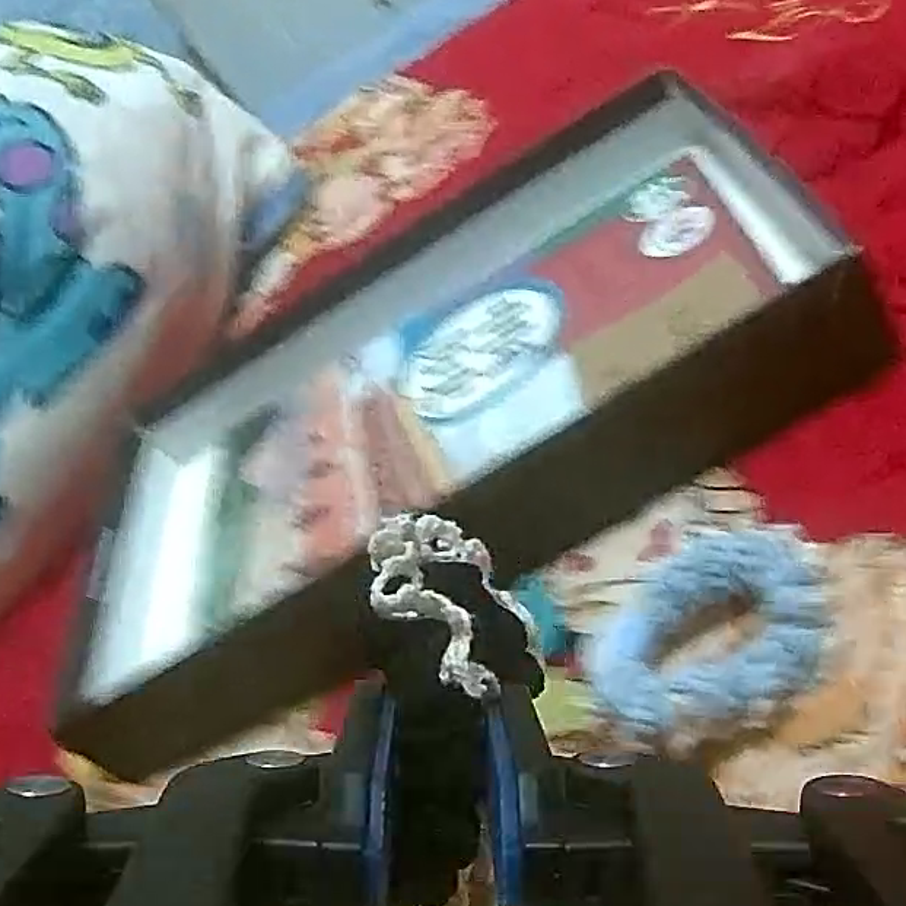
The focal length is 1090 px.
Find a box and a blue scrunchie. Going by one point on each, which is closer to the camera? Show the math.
Box: pixel (638, 301), depth ≈ 39.9 cm
Blue scrunchie: pixel (759, 571), depth ≈ 25.8 cm
Compare the depths: 25.8 < 39.9
Closer: blue scrunchie
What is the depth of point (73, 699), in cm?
38.6
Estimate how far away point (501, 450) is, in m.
0.386
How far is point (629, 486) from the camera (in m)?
0.319
